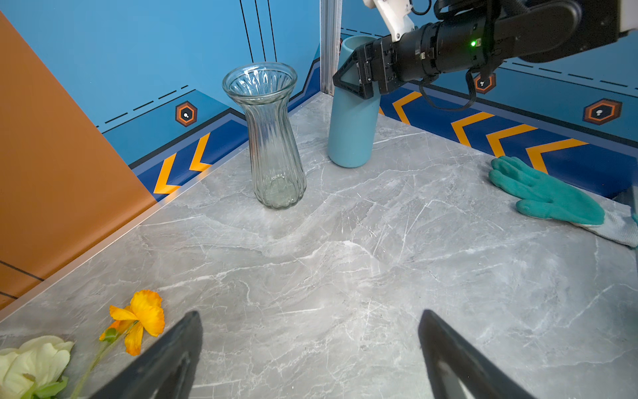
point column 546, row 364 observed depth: 27 cm
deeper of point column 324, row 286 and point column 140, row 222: point column 140, row 222
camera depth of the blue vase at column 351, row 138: 44 cm
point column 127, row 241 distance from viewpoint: 40 cm
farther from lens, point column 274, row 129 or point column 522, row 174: point column 522, row 174
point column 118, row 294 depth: 34 cm
